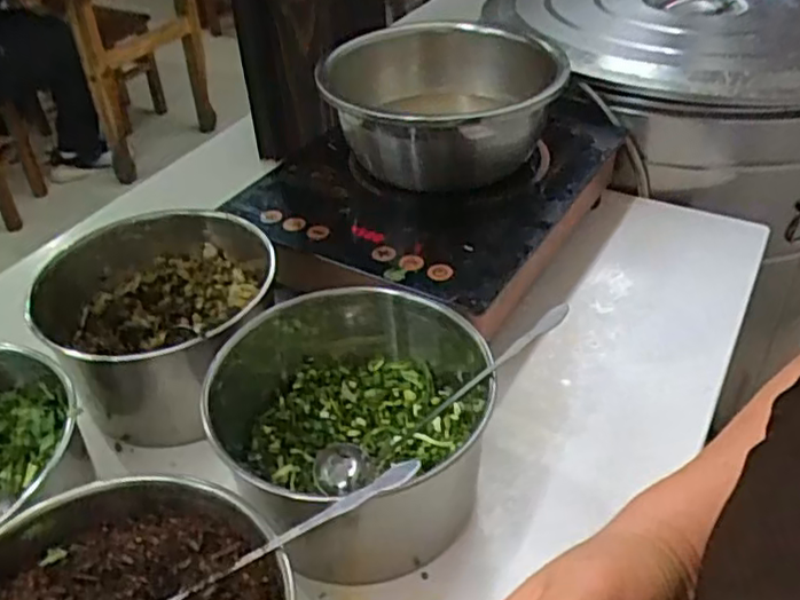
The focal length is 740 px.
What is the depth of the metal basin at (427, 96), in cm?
84.6
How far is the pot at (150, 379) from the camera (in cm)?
70.0
